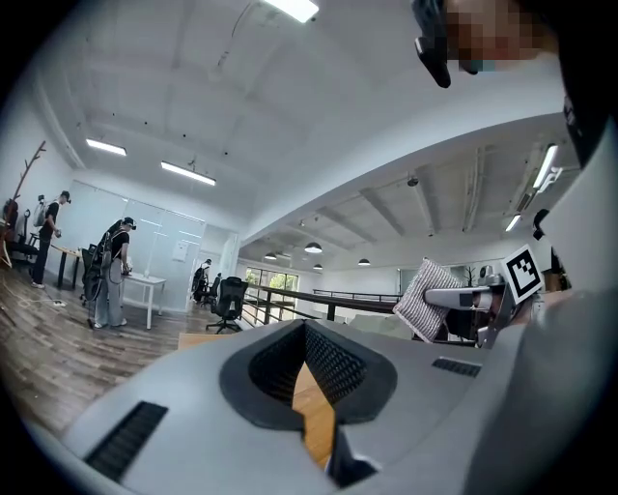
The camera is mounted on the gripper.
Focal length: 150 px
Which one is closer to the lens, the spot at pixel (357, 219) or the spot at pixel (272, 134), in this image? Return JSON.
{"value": "spot at pixel (272, 134)"}
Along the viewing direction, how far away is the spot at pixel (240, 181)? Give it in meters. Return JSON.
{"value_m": 3.45}
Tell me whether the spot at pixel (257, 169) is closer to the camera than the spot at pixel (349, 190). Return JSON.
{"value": false}
